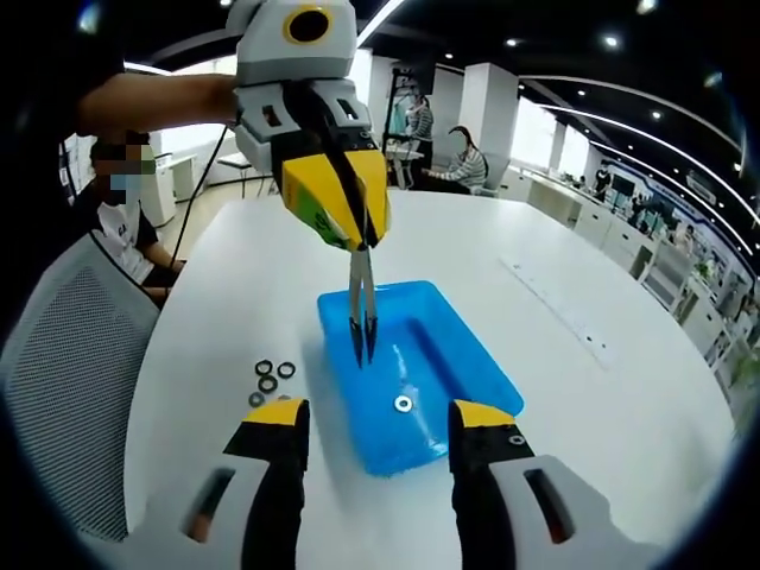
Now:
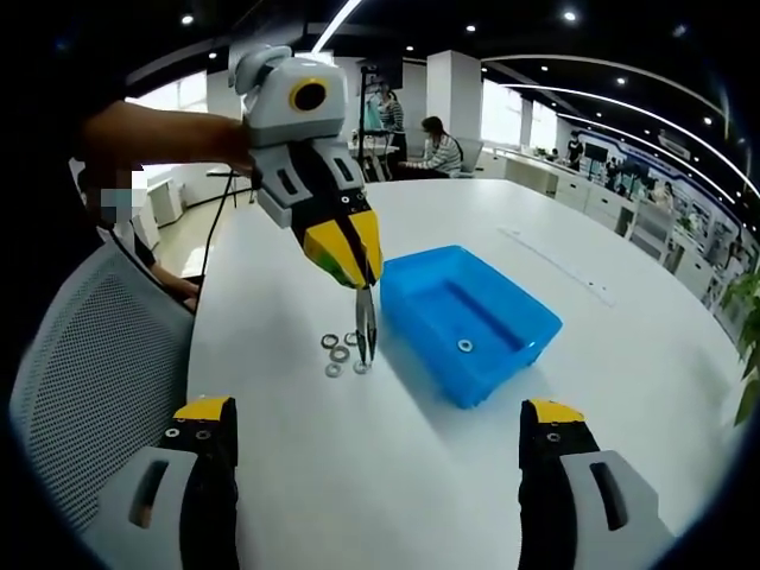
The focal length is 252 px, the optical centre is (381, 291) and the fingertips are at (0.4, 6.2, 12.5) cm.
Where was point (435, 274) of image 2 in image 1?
[399, 311]
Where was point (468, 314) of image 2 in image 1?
[423, 364]
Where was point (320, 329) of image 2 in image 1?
[261, 352]
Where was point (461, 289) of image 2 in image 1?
[425, 332]
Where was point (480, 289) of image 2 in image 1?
[443, 336]
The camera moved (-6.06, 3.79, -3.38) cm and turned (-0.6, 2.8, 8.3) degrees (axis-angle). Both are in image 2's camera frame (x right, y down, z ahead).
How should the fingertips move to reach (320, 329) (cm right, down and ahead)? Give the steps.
Same point in image 1: (261, 352)
Lens distortion: too large to triangulate
Depth by eye ~ 26.0 cm
Right of the camera ~ -6.5 cm
Down from the camera ~ 4.1 cm
From the fingertips = (right, down, depth) - fingertips = (-6.5, 4.1, 26.0) - (0.4, 6.2, 12.5) = (-6.9, -2.1, 13.5) cm
Between the fingers? no
